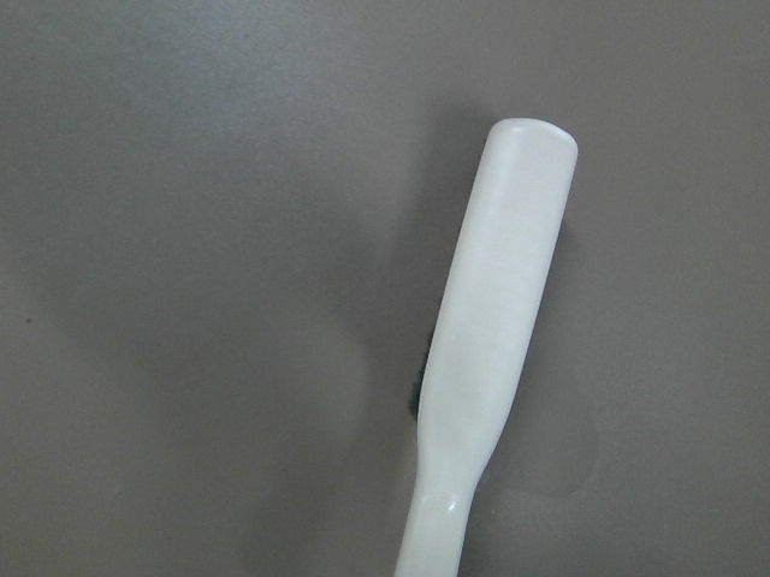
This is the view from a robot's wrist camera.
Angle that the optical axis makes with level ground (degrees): 89
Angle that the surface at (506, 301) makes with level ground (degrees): 2
